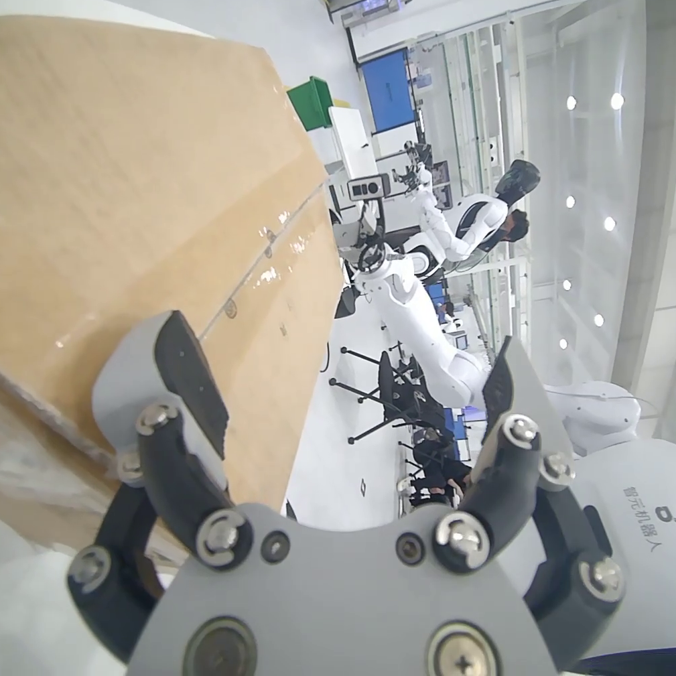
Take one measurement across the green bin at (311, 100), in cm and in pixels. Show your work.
Real span ≈ 25.6 cm
Opposite edges: (304, 83), (326, 126)
Apparent span = √((326 - 304)² + (126 - 83)²) = 48 px
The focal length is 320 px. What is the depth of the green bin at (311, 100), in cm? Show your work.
Distance = focal length · real span / apparent span = 320 · 25.6 / 48 = 170.7 cm
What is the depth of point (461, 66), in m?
5.059
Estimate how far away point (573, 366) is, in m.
6.168
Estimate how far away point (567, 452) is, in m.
0.080
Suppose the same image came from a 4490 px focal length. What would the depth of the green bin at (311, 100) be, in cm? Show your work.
Distance = focal length · real span / apparent span = 4490 · 25.6 / 48 = 2394.7 cm
